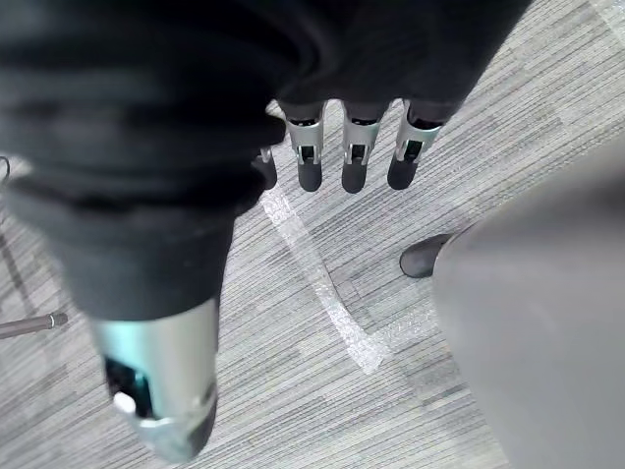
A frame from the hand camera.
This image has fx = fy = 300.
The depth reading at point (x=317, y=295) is 59.8 cm.
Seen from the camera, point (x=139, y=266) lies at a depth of 5.4 cm.
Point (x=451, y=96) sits 9.5 cm from the camera.
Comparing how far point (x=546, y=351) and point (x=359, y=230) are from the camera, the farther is point (x=359, y=230).
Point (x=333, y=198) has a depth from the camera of 58.8 cm.
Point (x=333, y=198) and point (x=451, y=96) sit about 49.3 cm from each other.
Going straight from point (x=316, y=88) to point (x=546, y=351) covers 13.7 cm.
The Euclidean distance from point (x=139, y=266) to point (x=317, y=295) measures 55.8 cm.
